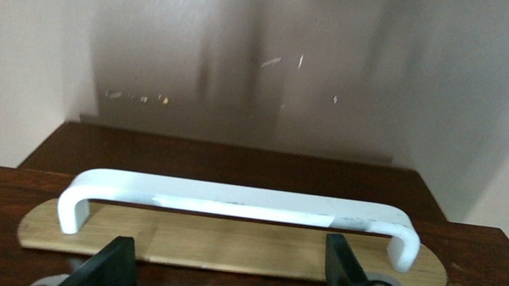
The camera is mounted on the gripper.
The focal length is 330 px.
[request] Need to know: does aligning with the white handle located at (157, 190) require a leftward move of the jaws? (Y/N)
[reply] Y.
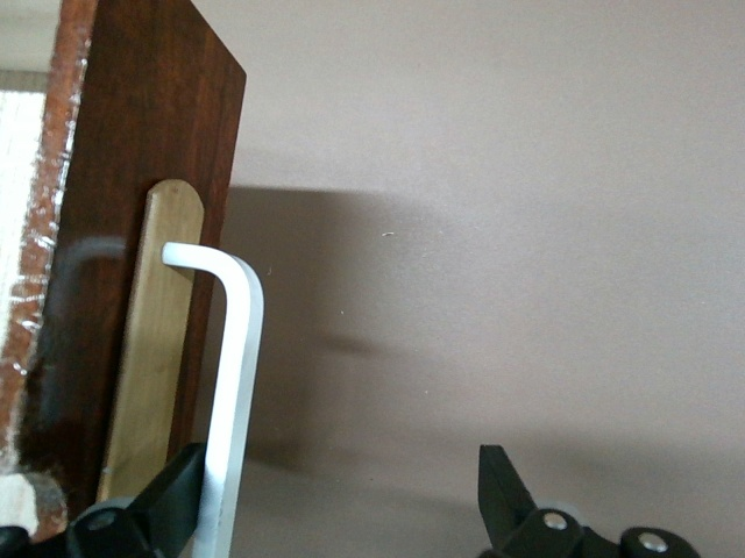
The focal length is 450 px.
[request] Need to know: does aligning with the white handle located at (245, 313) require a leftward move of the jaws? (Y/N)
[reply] Y.
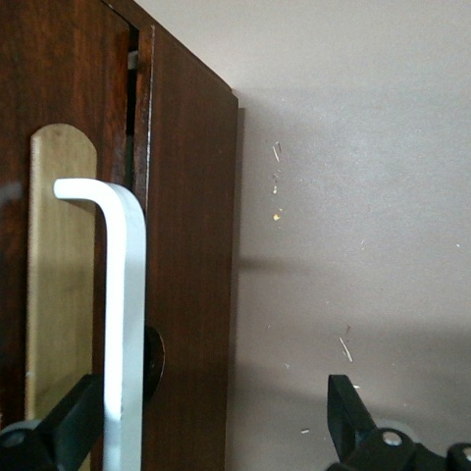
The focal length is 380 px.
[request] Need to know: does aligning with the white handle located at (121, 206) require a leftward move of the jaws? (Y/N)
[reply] Y.
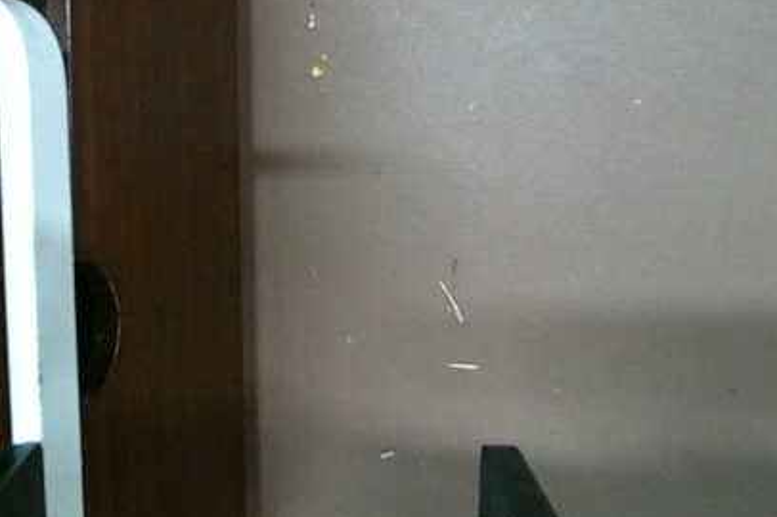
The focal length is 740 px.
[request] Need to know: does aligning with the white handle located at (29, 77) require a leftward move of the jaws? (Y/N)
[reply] Y.
